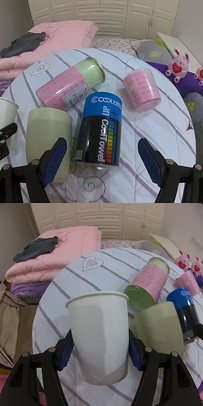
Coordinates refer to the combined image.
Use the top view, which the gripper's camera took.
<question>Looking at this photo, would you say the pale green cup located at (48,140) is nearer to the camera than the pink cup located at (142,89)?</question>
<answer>yes</answer>
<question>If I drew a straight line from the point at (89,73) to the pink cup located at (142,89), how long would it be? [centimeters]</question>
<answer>10.0 centimeters</answer>
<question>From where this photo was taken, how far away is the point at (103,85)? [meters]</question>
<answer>0.257 meters</answer>
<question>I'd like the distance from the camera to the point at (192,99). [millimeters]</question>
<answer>485 millimeters</answer>
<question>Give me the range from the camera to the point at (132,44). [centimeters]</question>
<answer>121.3 centimeters</answer>
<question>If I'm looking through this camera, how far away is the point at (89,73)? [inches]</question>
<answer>8.1 inches</answer>
